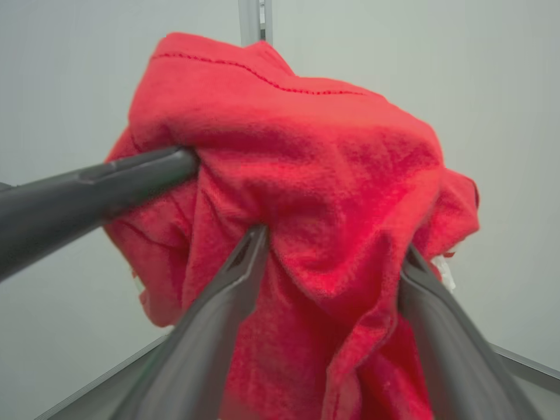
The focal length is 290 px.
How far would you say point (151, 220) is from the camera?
4.21 inches

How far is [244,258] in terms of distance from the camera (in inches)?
3.75

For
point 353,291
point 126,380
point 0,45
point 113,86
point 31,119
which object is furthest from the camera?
point 126,380

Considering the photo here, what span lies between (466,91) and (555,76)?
12.8cm

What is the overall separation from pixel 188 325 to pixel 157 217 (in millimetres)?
49

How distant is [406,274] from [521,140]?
53.3 centimetres

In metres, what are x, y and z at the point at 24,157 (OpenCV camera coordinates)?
(-0.375, -0.077, 0.455)

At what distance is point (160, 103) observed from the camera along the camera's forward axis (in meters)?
0.108

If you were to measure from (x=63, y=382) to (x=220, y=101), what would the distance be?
0.681 meters

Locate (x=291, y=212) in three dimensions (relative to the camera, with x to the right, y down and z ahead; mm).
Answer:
(5, 1, 106)

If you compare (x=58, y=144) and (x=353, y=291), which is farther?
(x=58, y=144)

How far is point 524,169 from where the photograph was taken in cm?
44.9

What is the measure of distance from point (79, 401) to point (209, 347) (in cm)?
73.6

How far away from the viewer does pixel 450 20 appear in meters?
0.453

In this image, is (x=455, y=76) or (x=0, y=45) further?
(x=455, y=76)

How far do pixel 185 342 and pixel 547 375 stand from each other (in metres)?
0.789

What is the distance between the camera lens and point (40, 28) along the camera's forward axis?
16.76 inches

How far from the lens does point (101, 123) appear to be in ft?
1.682

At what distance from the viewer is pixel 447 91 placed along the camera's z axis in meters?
0.493

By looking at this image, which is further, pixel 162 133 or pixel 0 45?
pixel 0 45

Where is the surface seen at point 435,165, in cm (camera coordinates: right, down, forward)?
(5.8, -1.7, 10.1)

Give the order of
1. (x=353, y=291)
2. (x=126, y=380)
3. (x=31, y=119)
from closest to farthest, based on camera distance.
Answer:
(x=353, y=291) → (x=31, y=119) → (x=126, y=380)

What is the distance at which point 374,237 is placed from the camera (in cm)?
9.4
